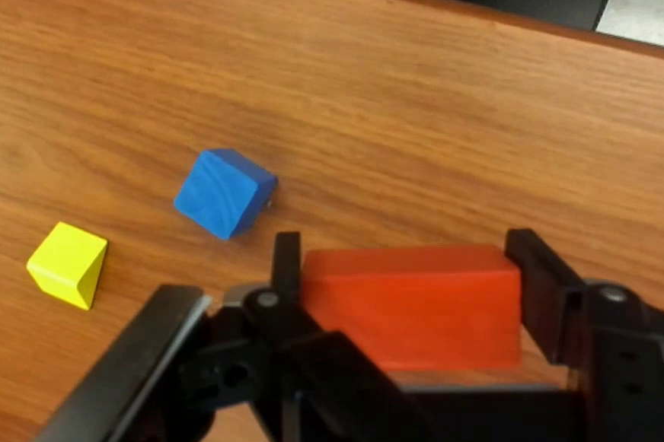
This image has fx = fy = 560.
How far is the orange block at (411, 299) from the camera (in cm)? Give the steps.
Real size ~ 3.6 cm
Edges: (411, 247), (413, 371)
Apparent size = sqrt((413 - 411)**2 + (371 - 247)**2) = 124 px
Depth = focal length * real size / apparent size = 560 * 3.6 / 124 = 16.3 cm
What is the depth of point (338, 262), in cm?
16.4
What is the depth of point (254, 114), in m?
0.27
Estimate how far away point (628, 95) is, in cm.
24.0
